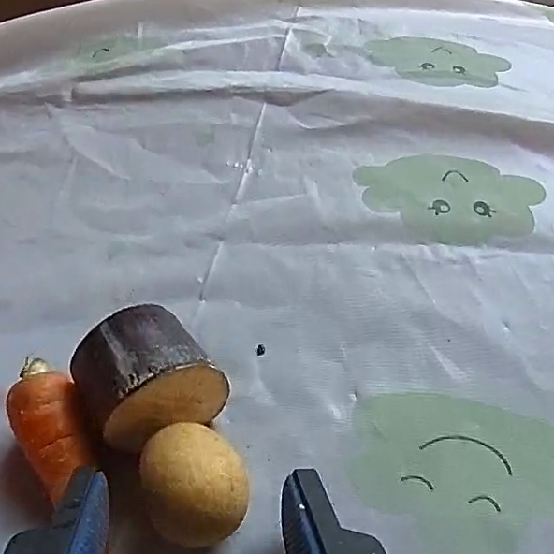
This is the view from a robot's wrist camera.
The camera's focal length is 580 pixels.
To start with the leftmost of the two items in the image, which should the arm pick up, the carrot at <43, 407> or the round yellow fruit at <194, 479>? the carrot
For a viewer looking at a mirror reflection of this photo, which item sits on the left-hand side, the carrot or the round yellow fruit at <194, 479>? the round yellow fruit
